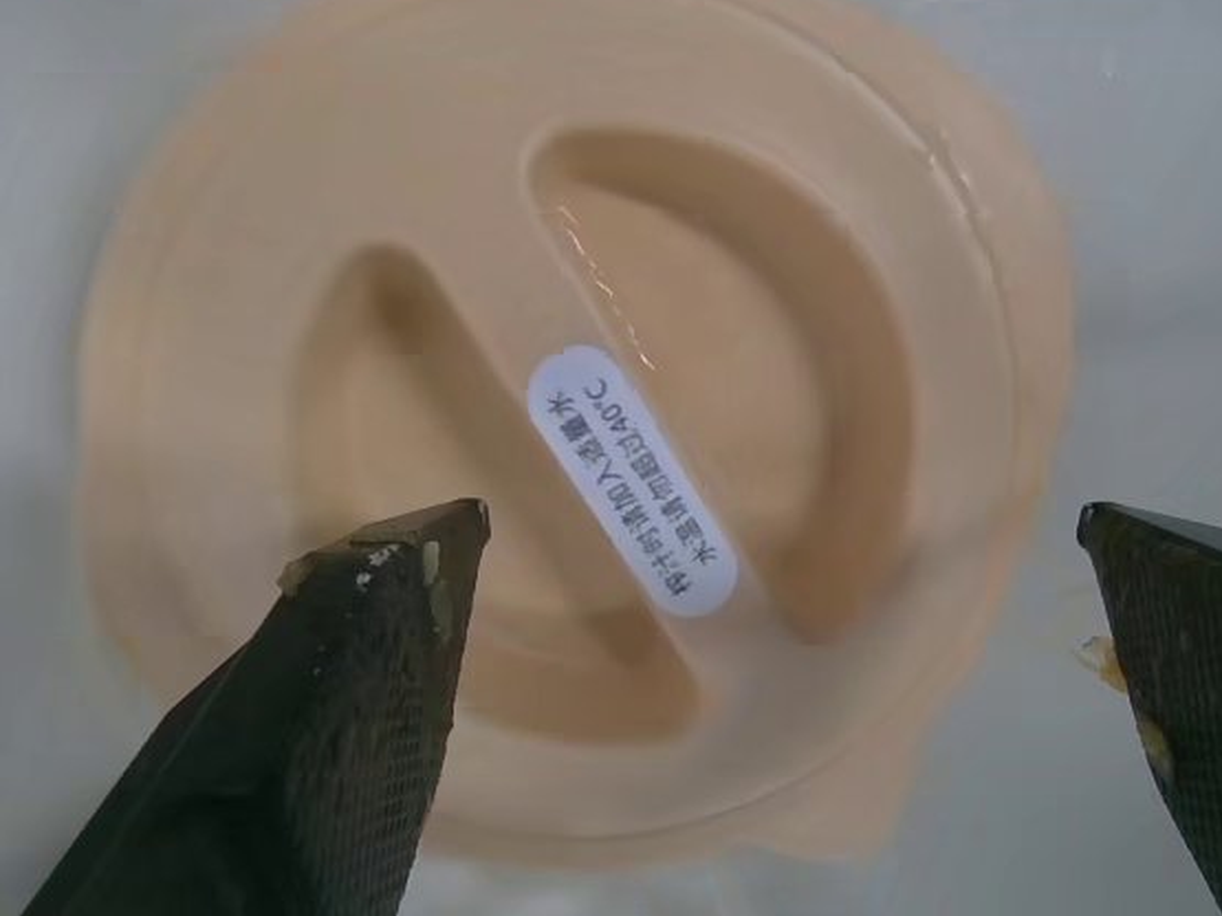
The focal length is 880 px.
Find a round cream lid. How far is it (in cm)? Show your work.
Position in the image: (608, 238)
Opposite edges: (148, 174), (999, 599)
Span in pixels = sqrt((999 - 148)**2 + (599 - 174)**2) = 951 px
Real span ~ 12.1 cm
Distance from the camera = focal length * real span / span in pixels = 880 * 12.1 / 951 = 11.2 cm
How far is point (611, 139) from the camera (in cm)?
10.3
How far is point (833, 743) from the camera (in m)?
0.12
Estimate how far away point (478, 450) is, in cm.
11.5
